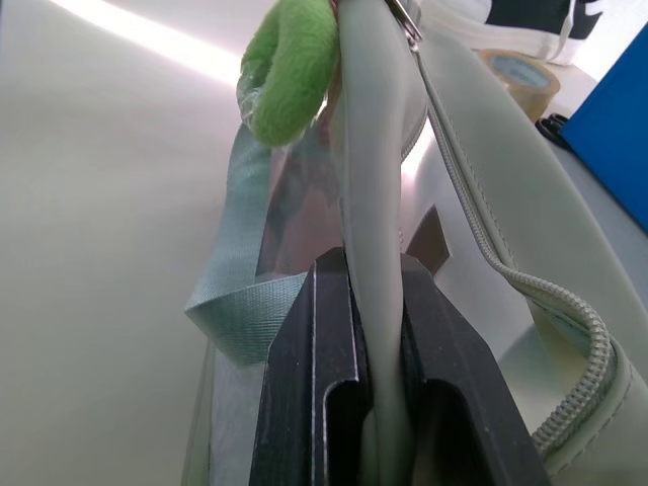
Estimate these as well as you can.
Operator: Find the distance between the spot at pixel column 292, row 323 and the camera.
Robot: 2.5 inches
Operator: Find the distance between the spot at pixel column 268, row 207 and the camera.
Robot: 5.7 inches
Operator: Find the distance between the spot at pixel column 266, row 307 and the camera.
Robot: 4.1 inches
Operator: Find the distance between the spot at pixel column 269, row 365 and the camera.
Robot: 2.2 inches
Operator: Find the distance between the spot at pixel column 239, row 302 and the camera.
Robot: 4.2 inches
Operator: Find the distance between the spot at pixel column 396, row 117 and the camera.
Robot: 3.2 inches
